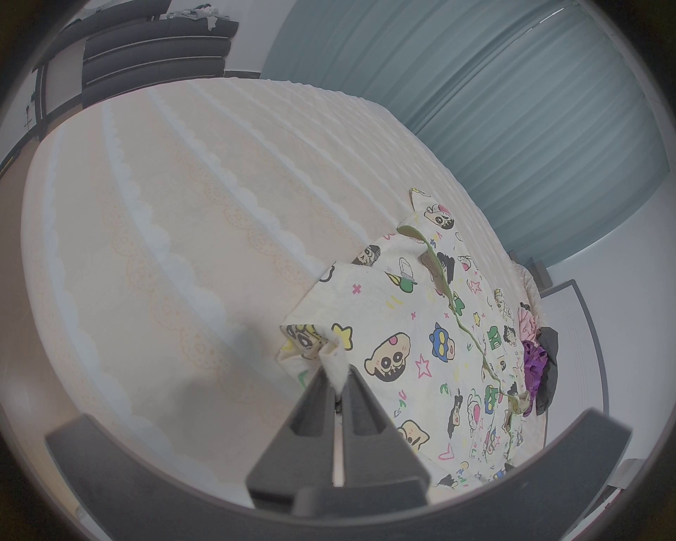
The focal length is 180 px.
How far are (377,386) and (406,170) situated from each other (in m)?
0.454

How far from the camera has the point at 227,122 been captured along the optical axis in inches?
6.65

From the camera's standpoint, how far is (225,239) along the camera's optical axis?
116mm

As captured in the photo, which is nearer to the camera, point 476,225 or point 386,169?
point 386,169

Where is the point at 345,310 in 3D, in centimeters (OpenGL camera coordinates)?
(0.6, -2.9, -13.0)

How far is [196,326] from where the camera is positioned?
0.085m

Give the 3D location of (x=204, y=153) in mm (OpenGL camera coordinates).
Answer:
(-130, 114, -134)

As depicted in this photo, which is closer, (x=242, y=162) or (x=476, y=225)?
(x=242, y=162)

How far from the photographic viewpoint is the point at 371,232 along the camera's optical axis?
20.7cm

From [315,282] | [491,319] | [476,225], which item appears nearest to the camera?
[315,282]

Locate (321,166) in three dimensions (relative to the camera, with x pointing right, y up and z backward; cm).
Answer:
(-2.0, 13.6, -21.9)

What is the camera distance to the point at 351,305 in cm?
13.2

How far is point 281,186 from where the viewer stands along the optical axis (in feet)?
0.545

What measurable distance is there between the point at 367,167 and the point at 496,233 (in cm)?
161.3

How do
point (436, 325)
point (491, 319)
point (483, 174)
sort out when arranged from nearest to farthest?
point (436, 325)
point (491, 319)
point (483, 174)

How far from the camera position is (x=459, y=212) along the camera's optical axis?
536mm

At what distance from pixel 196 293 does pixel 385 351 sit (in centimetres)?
14.0

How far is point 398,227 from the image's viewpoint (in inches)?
9.56

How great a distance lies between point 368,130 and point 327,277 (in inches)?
19.12

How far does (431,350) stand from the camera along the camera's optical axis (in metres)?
0.171

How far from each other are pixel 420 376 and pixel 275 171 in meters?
0.252

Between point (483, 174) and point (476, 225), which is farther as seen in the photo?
point (483, 174)

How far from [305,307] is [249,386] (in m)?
0.061
